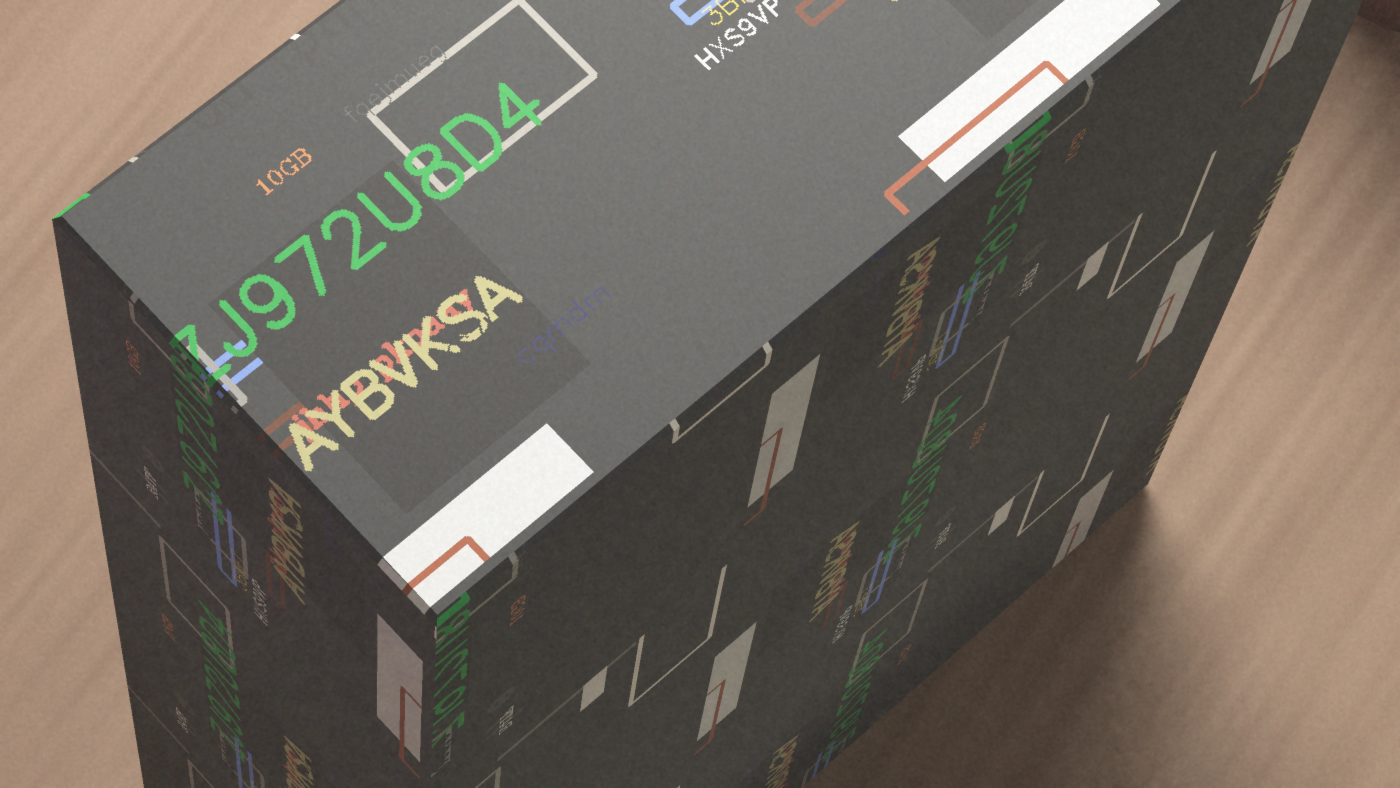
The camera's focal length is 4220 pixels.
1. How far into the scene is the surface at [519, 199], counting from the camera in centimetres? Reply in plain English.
Looking through the camera, the surface at [519, 199] is about 45.4 centimeters away.
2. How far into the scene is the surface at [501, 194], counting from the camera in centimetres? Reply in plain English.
Looking through the camera, the surface at [501, 194] is about 45.4 centimeters away.
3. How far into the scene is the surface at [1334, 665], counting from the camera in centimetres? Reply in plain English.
Looking through the camera, the surface at [1334, 665] is about 67.2 centimeters away.
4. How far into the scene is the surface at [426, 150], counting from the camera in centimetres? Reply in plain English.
Looking through the camera, the surface at [426, 150] is about 45.6 centimeters away.
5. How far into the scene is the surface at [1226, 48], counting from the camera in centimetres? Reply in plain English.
Looking through the camera, the surface at [1226, 48] is about 49.9 centimeters away.
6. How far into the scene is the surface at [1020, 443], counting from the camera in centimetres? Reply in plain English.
Looking through the camera, the surface at [1020, 443] is about 58.2 centimeters away.
